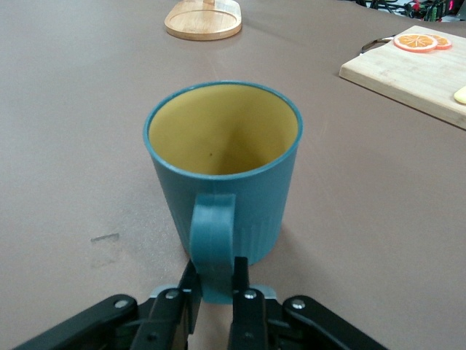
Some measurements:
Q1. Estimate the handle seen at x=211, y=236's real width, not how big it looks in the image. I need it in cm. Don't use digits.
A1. Two centimetres

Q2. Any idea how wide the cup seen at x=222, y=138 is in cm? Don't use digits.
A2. Seven centimetres

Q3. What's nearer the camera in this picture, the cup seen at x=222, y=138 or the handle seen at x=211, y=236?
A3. The handle

